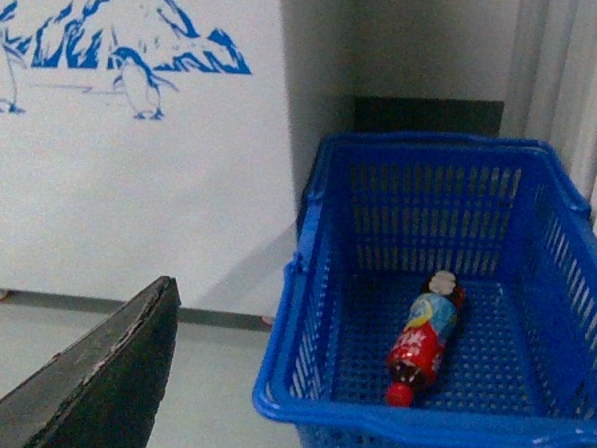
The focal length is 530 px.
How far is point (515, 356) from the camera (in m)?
0.717
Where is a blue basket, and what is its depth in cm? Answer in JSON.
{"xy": [397, 216], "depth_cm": 80.0}
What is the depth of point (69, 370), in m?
0.073
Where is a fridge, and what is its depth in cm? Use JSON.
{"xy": [137, 14], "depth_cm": 51.7}
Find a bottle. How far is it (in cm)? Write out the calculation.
Location: (413, 360)
Edge pixels: (402, 332), (444, 347)
Span in the image = sqrt((444 - 402)**2 + (347 - 332)**2) = 45 px
Real span ~ 5.8 cm
Distance = focal length * real span / span in the image = 530 * 5.8 / 45 = 68.3 cm
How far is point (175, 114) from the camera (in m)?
0.570
